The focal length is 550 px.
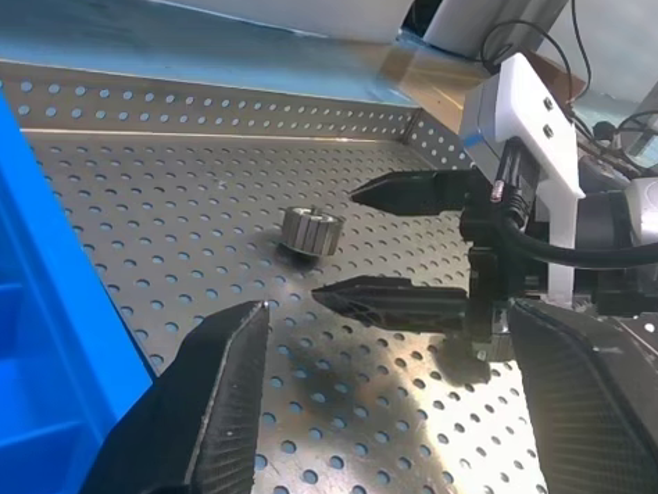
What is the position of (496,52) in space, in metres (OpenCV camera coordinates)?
(0.316, -0.368, 1.041)

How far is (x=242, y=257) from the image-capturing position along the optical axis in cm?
29.7

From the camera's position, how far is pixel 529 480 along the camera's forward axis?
25.6 centimetres

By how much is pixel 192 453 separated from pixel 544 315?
2.32 inches

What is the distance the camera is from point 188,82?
37.3 cm

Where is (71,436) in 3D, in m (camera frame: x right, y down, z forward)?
(-0.070, 0.052, 0.146)

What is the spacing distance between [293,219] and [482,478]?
16.5 cm

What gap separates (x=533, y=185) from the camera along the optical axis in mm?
212

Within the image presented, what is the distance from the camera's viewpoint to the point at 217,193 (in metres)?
0.340

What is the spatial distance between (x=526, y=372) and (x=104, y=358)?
0.107 meters

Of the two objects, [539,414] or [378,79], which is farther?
[378,79]

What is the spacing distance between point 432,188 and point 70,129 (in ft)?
0.721

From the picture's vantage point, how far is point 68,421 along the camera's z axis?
154 mm

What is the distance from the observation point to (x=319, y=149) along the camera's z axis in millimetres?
463

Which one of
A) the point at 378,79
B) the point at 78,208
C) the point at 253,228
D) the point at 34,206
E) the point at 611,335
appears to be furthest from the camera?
the point at 378,79

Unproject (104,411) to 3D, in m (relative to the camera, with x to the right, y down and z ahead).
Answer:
(-0.057, 0.042, 0.136)

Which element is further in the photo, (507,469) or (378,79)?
(378,79)

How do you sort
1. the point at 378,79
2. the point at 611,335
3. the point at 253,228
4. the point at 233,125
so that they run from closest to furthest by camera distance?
the point at 611,335
the point at 253,228
the point at 233,125
the point at 378,79

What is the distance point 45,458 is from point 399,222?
301 millimetres

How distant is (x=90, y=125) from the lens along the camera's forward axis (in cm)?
33.9

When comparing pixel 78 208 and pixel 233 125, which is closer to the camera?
pixel 78 208

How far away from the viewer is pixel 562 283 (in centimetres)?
21.7

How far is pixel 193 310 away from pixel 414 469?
12.1 cm
